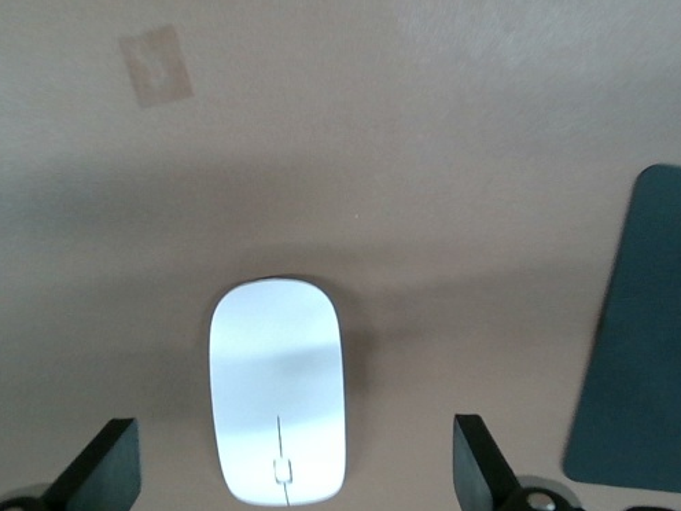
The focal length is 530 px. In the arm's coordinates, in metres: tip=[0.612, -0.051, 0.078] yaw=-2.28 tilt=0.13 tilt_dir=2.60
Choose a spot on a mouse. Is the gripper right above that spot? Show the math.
Mouse: at (276, 392)
Spot straight below the gripper: (304, 335)
Gap right in the picture ≈ -0.013 m
Gap up in the picture ≈ -0.025 m
Picture right, in the arm's axes = (cos(yaw), sin(yaw)) = (cos(-2.28), sin(-2.28)) = (-0.651, -0.759)
Picture up, in the arm's axes = (-sin(yaw), cos(yaw)) = (0.759, -0.651)
Move = gap right · picture right + gap up · picture up = -0.013 · (-0.651, -0.759) + (-0.025) · (0.759, -0.651) = (-0.011, 0.026) m
New position = tip + move = (0.612, -0.051) + (-0.011, 0.026) = (0.601, -0.025) m
Distance to move = √((-0.011)² + 0.026²) = 0.028 m
Lined up (within 0.02 m)? 0.028 ≥ 0.02, so no
